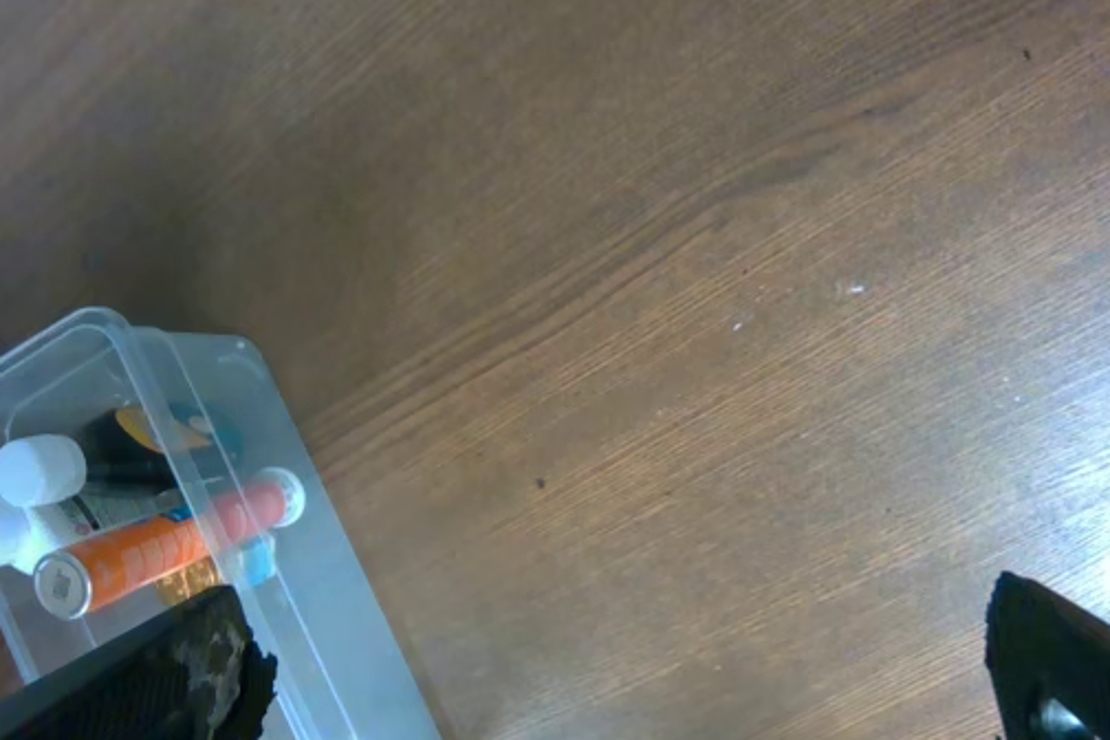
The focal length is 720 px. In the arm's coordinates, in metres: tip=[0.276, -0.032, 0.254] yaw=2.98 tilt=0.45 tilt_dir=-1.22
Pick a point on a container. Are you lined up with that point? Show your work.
Container: at (95, 366)
Spot straight below the gripper: (714, 416)
Offset right in the picture ~ -0.294 m
Offset up in the picture ~ 0.021 m
Picture right, in the arm's axes = (cos(yaw), sin(yaw)) = (cos(2.98), sin(2.98)) = (-0.987, 0.161)
Picture up, in the arm's axes = (-sin(yaw), cos(yaw)) = (-0.161, -0.987)
Move = offset right * picture right + offset up * picture up = -0.294 * (-0.987, 0.161) + 0.021 * (-0.161, -0.987) = (0.287, -0.068) m
New position = tip + move = (0.276, -0.032) + (0.287, -0.068) = (0.563, -0.100) m
Length of the move = sqrt(0.287**2 + (-0.068)**2) = 0.295 m
Lined up (within 0.02 m)? 0.295 >= 0.02, so no
